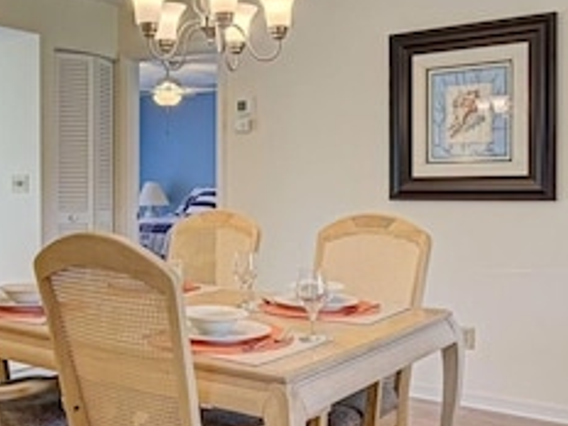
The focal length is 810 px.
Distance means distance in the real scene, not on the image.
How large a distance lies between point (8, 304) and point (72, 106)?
9.34 ft

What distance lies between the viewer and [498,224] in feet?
13.3

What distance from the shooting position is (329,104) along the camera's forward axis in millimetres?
4485

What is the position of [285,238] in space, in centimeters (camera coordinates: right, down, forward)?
(-1, 15, 461)

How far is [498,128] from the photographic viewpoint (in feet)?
13.2

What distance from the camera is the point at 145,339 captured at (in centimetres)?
158

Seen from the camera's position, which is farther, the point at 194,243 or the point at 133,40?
the point at 133,40

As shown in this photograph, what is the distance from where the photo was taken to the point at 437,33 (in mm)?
4148

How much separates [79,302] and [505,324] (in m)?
2.83

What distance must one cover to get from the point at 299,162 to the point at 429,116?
77 centimetres

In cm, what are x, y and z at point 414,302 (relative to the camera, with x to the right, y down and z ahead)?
(42, 30, 269)

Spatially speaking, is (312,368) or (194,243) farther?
(194,243)

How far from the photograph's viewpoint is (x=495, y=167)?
4.04m

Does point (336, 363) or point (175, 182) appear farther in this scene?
point (175, 182)

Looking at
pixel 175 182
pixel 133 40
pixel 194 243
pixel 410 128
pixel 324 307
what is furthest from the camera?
pixel 175 182

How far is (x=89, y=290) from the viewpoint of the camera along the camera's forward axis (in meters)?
1.63

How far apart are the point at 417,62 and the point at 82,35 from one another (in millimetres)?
2102

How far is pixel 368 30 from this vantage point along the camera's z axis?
4362 millimetres

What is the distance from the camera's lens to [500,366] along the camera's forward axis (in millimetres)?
4036

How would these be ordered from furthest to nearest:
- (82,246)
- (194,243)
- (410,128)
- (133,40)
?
(133,40), (410,128), (194,243), (82,246)

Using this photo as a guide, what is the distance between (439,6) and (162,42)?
199cm

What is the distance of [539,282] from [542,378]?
450 millimetres

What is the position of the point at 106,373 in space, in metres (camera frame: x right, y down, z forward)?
(-0.38, 0.34, 1.67)
